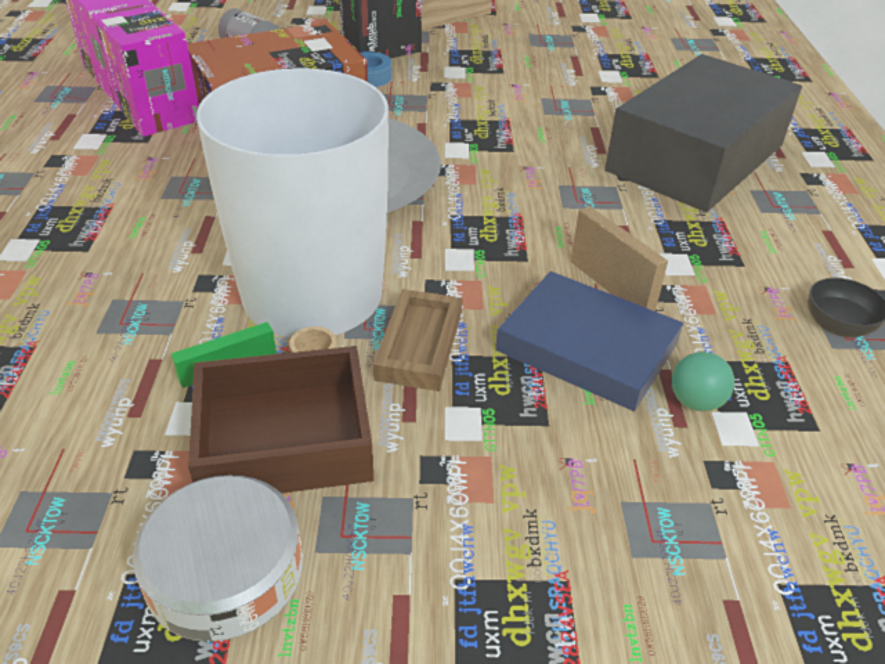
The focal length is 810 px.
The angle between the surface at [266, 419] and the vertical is 90 deg.
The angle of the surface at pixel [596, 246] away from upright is 0 deg.
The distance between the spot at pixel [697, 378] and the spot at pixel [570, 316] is 10.3 centimeters.
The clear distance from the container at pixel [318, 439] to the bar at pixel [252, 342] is 1.7 centimeters.
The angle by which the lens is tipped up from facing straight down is 48 deg.
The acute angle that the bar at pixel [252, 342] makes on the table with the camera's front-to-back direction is 58 deg.
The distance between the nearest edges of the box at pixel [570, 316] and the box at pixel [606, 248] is 1.2 centimeters.
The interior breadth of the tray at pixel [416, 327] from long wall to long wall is 3.1 centimeters.
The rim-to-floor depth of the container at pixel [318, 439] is 2.9 centimeters.
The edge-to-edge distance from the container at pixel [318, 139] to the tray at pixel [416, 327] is 1.6 centimeters.
